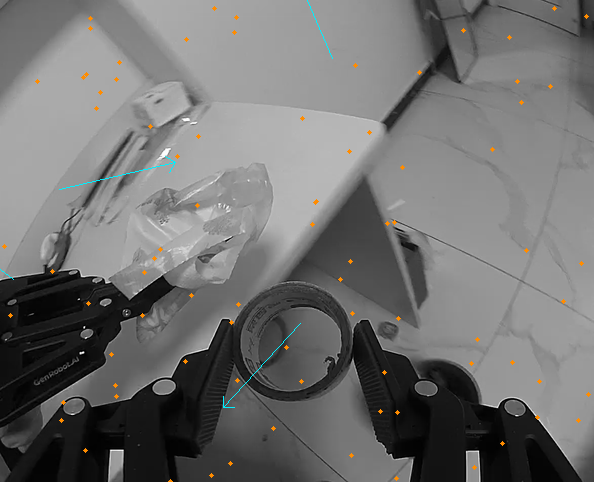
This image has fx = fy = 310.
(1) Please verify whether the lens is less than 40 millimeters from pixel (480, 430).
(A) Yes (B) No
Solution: (B) No
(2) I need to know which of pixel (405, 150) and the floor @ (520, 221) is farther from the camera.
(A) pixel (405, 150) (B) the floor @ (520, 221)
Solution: (A) pixel (405, 150)
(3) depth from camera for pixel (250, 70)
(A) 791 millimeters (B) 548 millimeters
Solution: (A) 791 millimeters
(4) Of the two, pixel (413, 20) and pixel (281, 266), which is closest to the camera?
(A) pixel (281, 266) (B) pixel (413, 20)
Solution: (A) pixel (281, 266)
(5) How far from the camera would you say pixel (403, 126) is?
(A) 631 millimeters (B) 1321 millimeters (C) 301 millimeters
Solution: (B) 1321 millimeters
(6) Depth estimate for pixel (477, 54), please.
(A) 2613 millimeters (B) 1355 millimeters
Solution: (B) 1355 millimeters
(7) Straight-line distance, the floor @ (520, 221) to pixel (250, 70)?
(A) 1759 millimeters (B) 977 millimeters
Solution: (B) 977 millimeters
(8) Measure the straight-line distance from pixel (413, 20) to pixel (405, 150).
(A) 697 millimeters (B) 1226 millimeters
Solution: (A) 697 millimeters
